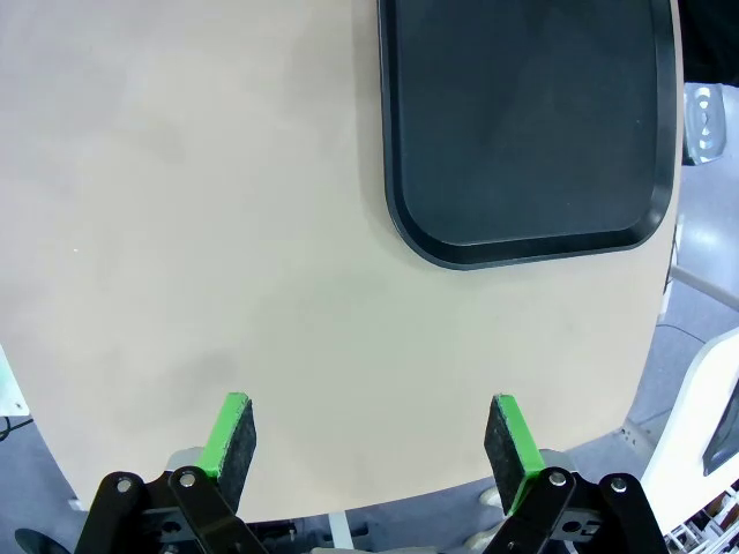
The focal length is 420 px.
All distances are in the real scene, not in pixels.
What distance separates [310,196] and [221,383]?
14.8 cm

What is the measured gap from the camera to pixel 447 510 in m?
1.840

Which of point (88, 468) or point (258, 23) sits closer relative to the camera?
point (258, 23)

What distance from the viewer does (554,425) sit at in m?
0.391

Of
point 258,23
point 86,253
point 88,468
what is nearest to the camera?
point 258,23

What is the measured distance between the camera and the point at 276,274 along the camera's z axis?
265 mm

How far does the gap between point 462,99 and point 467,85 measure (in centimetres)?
1.0

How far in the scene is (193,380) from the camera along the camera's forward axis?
278mm

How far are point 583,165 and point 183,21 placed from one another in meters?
0.296

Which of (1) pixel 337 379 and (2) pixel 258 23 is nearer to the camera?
(2) pixel 258 23

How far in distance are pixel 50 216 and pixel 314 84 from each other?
0.626ft

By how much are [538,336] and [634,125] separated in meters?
0.202

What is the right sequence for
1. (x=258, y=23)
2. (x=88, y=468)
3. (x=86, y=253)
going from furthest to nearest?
(x=88, y=468), (x=86, y=253), (x=258, y=23)

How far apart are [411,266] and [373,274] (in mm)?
27

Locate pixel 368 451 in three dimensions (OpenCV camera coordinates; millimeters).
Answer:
(-1, 140, 341)

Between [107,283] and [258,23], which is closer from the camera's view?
[258,23]

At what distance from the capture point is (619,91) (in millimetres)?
267

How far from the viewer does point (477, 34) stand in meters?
0.230

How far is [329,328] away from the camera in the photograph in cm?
28.8

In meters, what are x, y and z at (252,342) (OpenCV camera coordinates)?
(-0.081, 0.037, 0.278)

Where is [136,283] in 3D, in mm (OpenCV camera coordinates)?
(-153, -4, 244)

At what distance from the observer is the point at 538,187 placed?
0.280 m

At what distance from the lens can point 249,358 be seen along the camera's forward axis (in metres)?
0.282
